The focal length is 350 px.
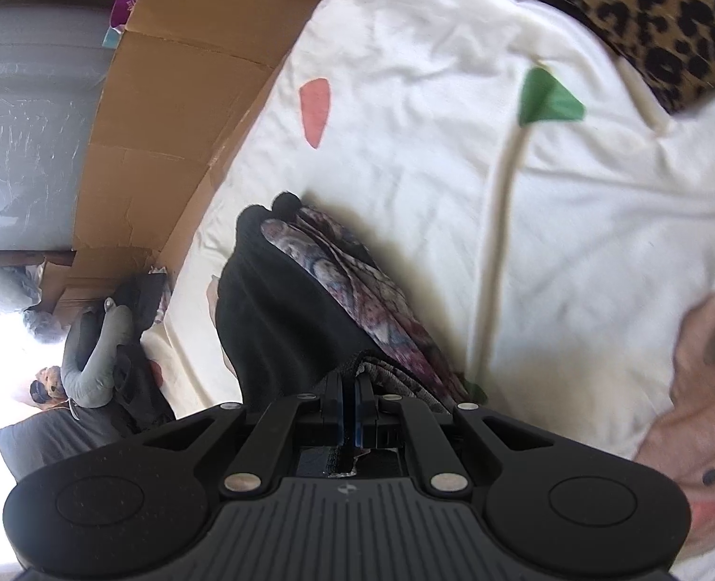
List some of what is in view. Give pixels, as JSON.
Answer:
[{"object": "leopard-print cloth", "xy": [659, 33]}]

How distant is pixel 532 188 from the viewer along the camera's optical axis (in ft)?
0.624

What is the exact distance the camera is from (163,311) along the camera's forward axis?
626 mm

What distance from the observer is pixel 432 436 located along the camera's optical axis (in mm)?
73

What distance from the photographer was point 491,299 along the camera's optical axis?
0.703ft

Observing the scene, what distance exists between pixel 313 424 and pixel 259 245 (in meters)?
0.237

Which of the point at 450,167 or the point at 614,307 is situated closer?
the point at 614,307

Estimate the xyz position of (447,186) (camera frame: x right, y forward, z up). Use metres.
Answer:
(0.063, 0.231, 0.072)

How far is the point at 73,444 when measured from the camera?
56.5cm

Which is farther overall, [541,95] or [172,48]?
[172,48]

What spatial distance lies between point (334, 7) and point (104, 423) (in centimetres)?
89.5

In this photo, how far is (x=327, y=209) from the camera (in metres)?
0.313

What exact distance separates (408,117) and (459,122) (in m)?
0.046

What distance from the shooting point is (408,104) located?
0.245m

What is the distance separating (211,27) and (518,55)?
0.339 meters

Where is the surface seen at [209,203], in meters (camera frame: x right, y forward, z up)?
(-0.243, 0.531, 0.144)

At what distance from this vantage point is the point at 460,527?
0.149 ft

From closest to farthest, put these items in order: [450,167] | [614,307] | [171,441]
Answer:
[171,441] < [614,307] < [450,167]
